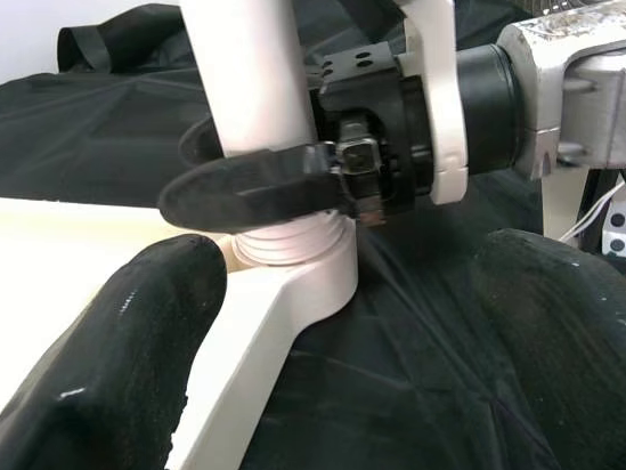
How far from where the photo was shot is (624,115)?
14.4 centimetres

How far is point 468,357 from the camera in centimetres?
19.1

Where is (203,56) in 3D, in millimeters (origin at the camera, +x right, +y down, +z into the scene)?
(-36, -59, 152)

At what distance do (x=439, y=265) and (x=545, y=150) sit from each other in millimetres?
86

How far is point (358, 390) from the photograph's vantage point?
19.0cm

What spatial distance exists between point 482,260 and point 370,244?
148mm

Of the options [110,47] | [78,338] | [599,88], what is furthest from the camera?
[110,47]

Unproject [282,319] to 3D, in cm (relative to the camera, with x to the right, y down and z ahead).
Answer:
(-1.3, 3.5, 19.1)

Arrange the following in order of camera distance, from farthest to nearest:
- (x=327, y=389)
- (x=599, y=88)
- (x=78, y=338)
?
(x=327, y=389), (x=599, y=88), (x=78, y=338)

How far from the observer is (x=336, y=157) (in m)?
0.147

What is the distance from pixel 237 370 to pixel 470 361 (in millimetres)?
94

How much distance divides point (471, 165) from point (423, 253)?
0.078 m

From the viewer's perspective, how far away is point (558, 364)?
0.072 m

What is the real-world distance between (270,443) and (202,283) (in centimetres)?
11.4

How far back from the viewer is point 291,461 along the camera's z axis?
0.172 m

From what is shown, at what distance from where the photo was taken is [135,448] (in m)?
0.062

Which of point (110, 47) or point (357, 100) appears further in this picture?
point (110, 47)

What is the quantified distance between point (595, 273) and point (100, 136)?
396 mm

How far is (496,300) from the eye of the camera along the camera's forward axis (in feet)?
0.301

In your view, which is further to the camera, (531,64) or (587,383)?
(531,64)

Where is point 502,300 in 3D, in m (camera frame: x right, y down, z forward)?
(0.036, 0.013, 0.089)

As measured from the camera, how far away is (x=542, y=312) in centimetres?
7.6
